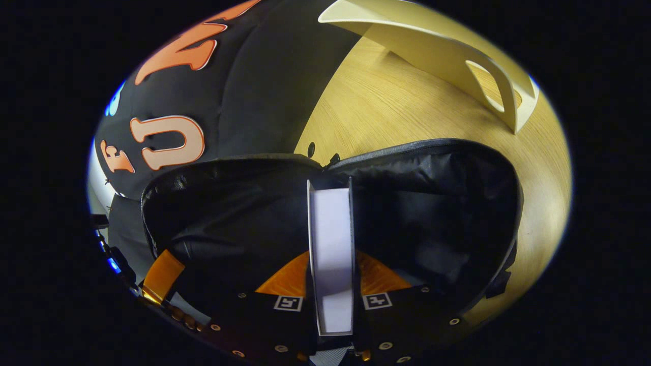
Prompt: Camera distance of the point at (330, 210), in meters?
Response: 0.13

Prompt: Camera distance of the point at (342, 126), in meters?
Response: 0.37

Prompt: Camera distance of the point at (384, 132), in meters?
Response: 0.25

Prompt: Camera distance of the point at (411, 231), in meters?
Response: 0.17

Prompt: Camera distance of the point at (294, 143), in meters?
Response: 0.67

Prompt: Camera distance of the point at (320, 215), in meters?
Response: 0.13

